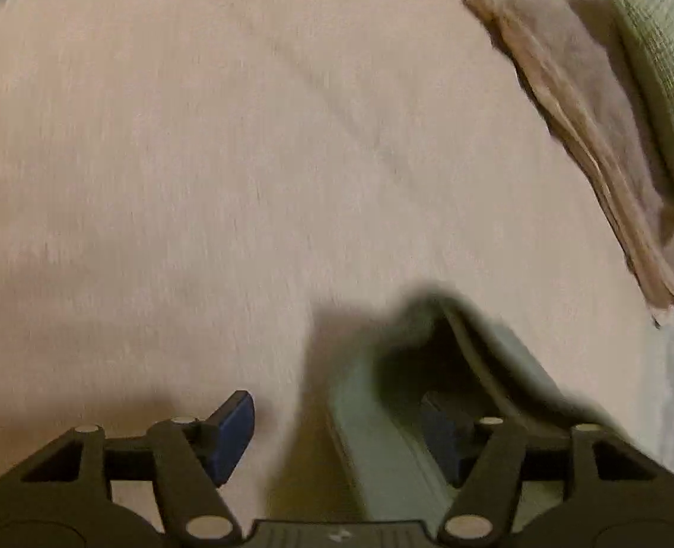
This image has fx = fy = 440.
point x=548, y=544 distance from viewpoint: 0.052 metres
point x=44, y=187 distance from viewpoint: 0.160 metres
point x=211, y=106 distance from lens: 0.222 metres
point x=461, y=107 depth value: 0.374 metres
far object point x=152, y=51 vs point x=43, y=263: Point x=152, y=51
